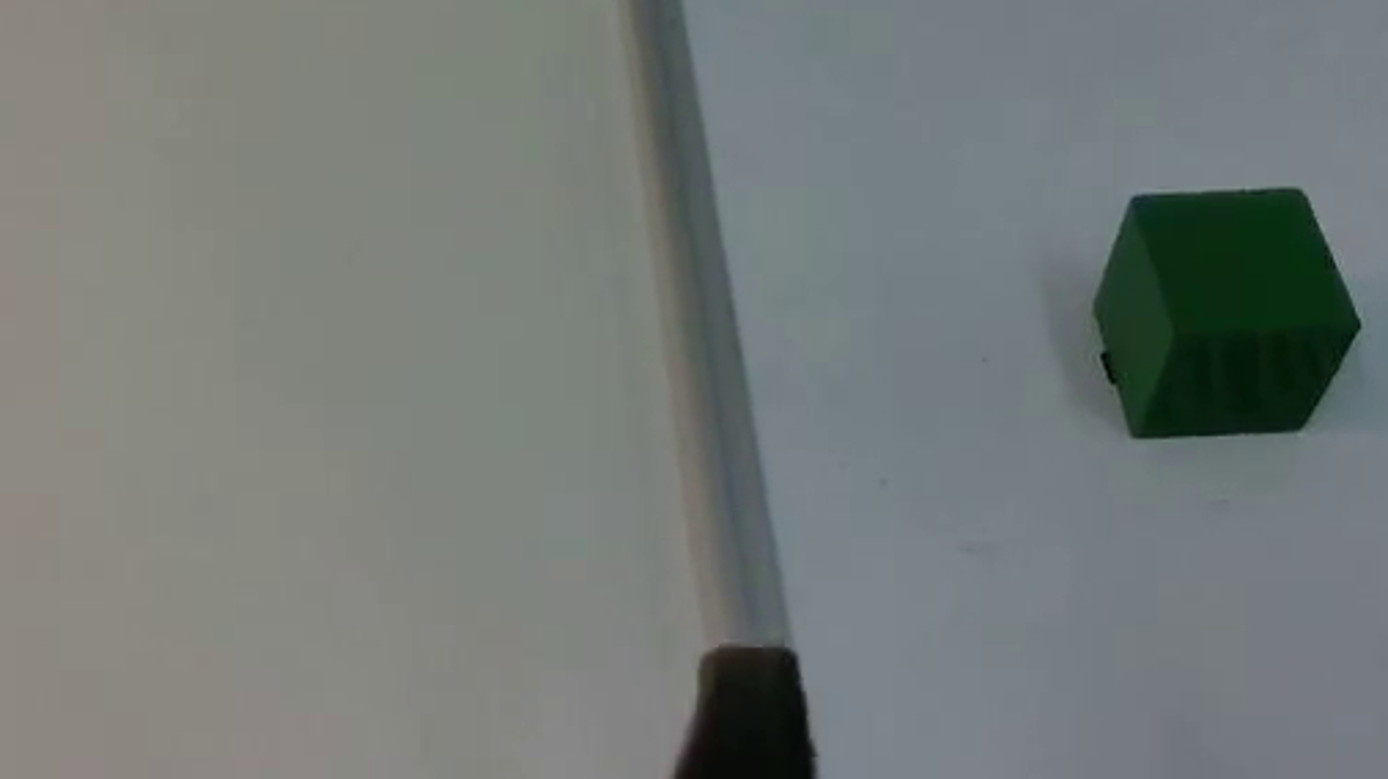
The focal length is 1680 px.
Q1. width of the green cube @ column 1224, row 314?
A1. In reality, the green cube @ column 1224, row 314 is 2.8 inches wide.

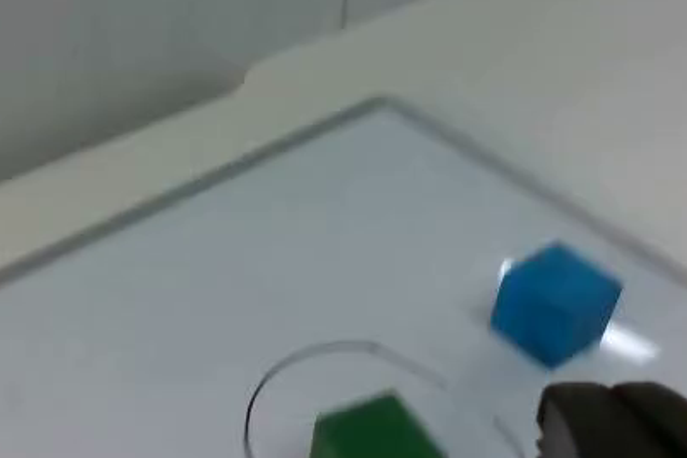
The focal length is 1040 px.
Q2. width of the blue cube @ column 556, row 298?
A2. In reality, the blue cube @ column 556, row 298 is 2.8 inches wide.

